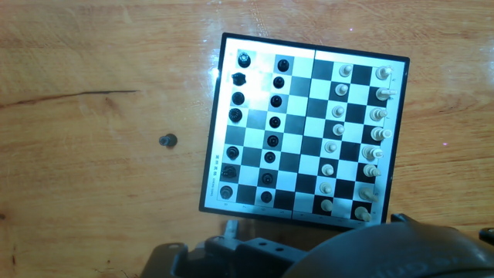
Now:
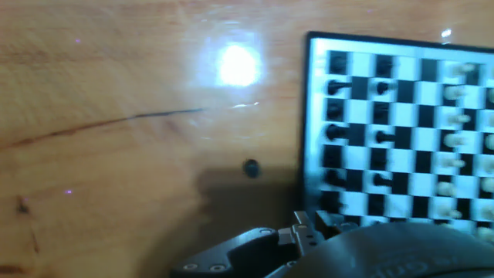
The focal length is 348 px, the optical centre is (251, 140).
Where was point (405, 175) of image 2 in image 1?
[295, 156]
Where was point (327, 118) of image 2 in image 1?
[234, 104]
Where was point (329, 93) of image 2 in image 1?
[237, 83]
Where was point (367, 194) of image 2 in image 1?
[261, 169]
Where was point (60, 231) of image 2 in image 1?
[17, 178]
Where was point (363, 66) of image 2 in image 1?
[267, 64]
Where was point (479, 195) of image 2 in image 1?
[359, 179]
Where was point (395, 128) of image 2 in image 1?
[288, 116]
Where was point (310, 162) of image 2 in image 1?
[217, 139]
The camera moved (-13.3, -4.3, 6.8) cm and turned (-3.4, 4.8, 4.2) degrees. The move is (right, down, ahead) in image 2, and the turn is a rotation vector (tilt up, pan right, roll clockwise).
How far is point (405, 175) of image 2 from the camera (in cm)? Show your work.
Same point in image 1: (295, 156)
Lens distortion: small
Corrected for the turn = (295, 156) rotated by (3.4, -4.8, -4.2) degrees = (266, 133)
Disparity in x = 266 - 405 = -139 px
Pixels from centre = 266 - 251 = 15 px
Depth = (focal length × move right - pixels from centre × move ahead) / disparity = (348 × (-13.3) - 15 × 6.8) / (-139) = (-4628.4 - 102) / (-139) = -4730.4 / (-139) = 34.0 cm
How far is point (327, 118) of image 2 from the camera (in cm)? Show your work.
Same point in image 1: (234, 104)
Lens distortion: small
Corrected for the turn = (234, 104) rotated by (3.4, -4.8, -4.2) degrees = (201, 85)
Disparity in x = 201 - 327 = -126 px
Pixels from centre = 201 - 251 = -50 px
Depth = (focal length × move right - pixels from centre × move ahead) / disparity = (348 × (-13.3) - (-50) × 6.8) / (-126) = (-4628.4 - (-340)) / (-126) = -4288.4 / (-126) = 34.0 cm
